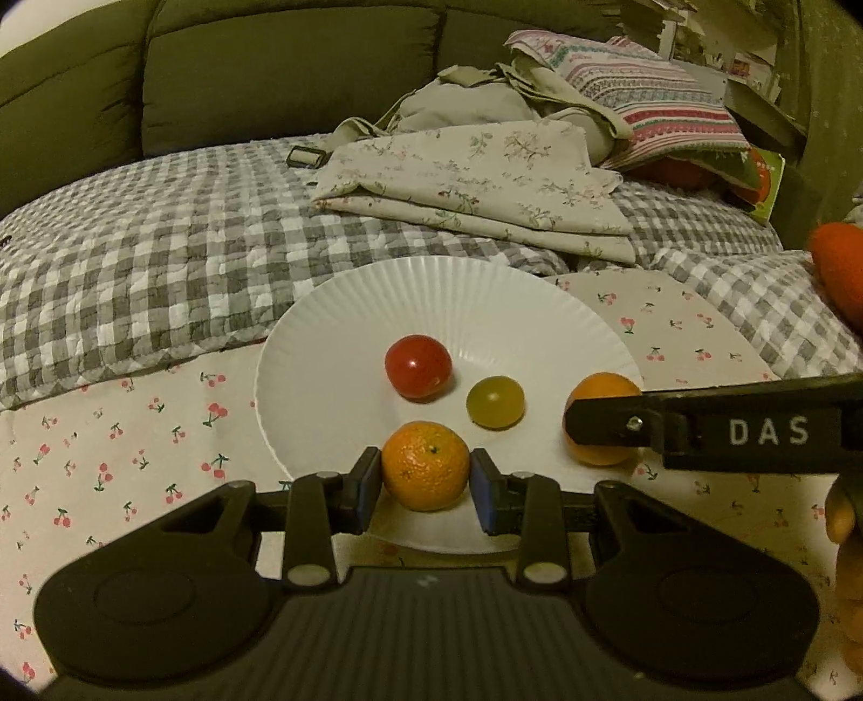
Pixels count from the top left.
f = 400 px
[request] What's the depth of the white plate in this frame (centimeters)? A rough figure will do. Return JSON.
[reply] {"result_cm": 21}
[request] Let's figure out how wide the red tomato @ <418, 363> is. (in centimeters) A rough figure will do. Return JSON.
[reply] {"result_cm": 4}
[request] distance camera the red tomato @ <418, 363>
(in centimeters) A rough figure will do. Return JSON.
[reply] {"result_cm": 22}
